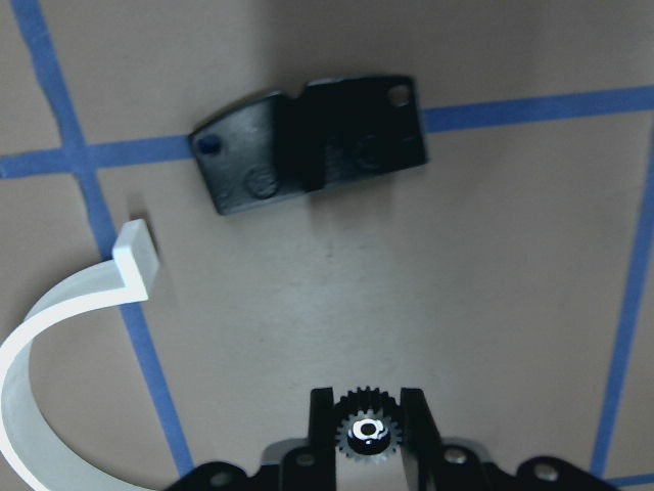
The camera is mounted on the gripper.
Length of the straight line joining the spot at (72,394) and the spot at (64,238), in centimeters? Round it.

Approximately 9 cm

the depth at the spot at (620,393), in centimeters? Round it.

Approximately 27 cm

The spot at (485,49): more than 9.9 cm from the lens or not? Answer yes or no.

Yes

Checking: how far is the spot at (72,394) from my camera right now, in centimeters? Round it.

Approximately 24 cm

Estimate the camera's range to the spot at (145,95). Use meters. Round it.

Approximately 0.18 m

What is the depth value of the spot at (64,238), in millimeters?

Approximately 201 mm

